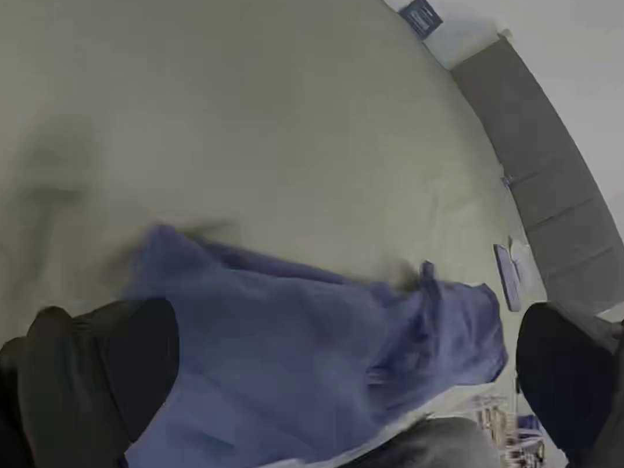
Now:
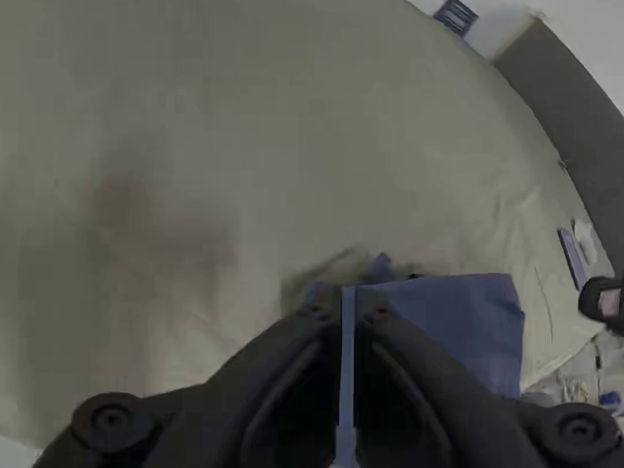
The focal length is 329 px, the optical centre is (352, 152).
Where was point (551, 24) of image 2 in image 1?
[516, 44]
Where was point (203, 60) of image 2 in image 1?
out of view
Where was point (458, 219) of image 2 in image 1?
[387, 212]
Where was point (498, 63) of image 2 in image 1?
[454, 72]
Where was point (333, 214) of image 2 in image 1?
[231, 173]
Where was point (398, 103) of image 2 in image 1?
[340, 76]
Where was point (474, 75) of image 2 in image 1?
[428, 78]
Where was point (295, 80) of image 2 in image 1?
[226, 20]
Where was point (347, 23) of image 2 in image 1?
out of view
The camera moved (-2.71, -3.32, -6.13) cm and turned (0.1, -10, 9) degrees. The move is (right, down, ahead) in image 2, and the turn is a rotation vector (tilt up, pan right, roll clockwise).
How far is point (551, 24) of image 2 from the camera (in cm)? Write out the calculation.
In image 1: (516, 44)
Lens distortion: too large to triangulate
Depth ≈ 134.4 cm
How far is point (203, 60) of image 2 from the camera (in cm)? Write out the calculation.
In image 1: out of view, so can't triangulate
Depth ≈ 32.5 cm
